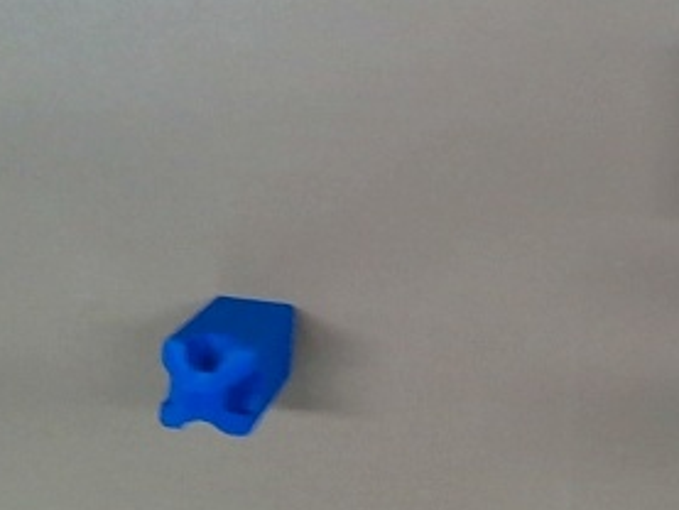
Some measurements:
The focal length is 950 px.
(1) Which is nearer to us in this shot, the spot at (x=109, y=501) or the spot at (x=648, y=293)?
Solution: spot at (x=648, y=293)
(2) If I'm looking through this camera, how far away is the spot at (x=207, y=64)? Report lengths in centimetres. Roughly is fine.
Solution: 52
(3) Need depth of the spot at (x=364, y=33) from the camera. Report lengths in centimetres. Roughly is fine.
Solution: 50
